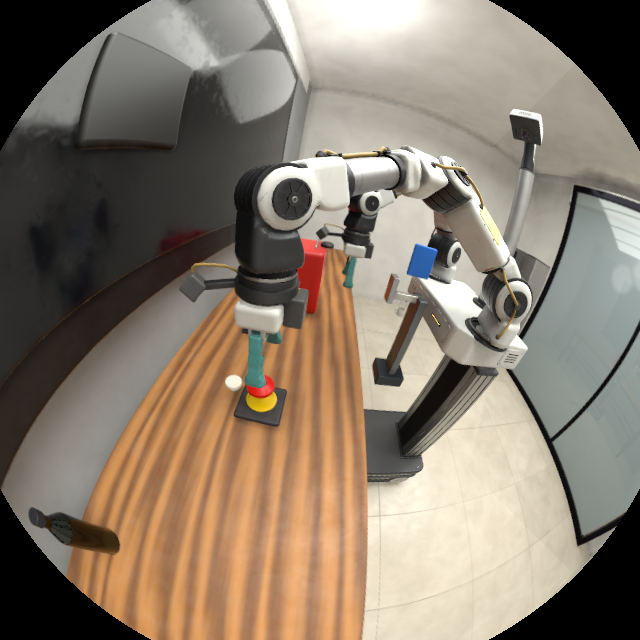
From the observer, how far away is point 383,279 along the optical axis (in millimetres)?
2829

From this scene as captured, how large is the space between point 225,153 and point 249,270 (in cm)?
68.1

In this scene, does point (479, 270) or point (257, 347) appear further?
point (479, 270)

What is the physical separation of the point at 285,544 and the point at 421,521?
3.596ft

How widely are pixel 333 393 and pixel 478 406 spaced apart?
1.81 m

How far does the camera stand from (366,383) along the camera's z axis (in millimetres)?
1677

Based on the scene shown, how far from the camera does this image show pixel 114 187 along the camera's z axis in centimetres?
21.2

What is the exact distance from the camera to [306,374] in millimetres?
651

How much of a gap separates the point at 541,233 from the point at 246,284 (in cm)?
354.4

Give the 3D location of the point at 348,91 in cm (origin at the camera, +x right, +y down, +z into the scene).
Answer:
(33.1, -265.7, 151.4)

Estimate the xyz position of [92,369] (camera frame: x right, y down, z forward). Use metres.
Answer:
(-0.560, 0.122, 0.315)

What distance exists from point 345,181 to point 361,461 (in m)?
0.54

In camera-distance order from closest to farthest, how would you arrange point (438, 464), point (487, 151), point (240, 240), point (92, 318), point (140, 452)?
point (240, 240), point (92, 318), point (140, 452), point (438, 464), point (487, 151)

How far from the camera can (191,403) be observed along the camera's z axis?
0.48m

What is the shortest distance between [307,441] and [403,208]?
8.788 feet

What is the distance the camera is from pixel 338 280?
131.3cm

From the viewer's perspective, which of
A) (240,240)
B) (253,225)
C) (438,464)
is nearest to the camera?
(253,225)

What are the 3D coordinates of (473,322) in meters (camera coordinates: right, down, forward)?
(0.377, 0.006, 0.444)

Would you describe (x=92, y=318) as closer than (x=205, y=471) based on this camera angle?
Yes

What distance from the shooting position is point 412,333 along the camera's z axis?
0.56 meters

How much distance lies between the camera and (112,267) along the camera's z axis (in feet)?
0.89

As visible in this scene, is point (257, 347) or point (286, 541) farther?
point (286, 541)

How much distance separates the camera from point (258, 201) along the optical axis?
0.15 m
